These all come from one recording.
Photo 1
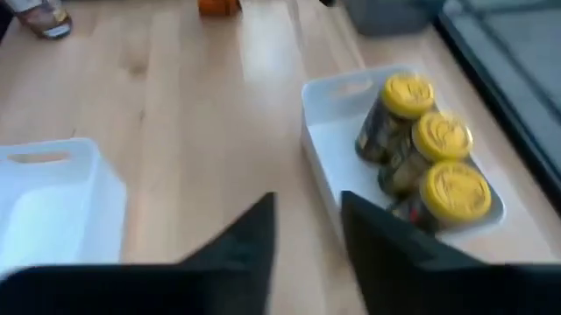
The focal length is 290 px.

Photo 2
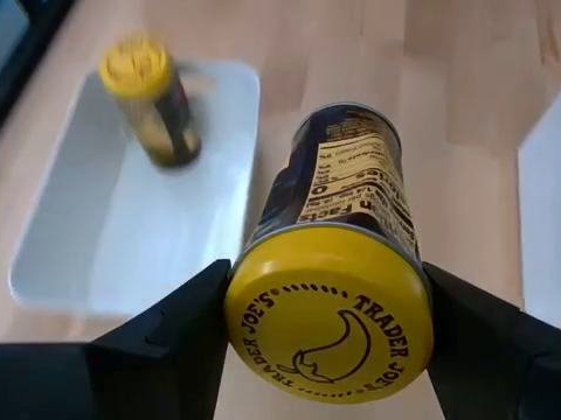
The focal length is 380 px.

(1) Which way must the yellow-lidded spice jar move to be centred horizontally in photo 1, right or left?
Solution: left
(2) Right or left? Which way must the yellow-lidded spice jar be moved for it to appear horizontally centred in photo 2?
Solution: right
